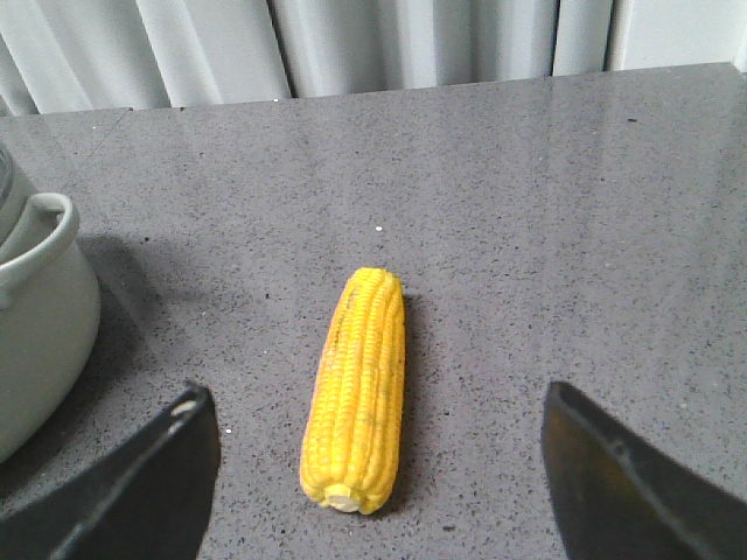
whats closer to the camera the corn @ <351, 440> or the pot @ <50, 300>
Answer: corn
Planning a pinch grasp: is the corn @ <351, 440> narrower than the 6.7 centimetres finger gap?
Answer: Yes
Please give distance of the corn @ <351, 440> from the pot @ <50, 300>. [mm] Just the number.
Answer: 204
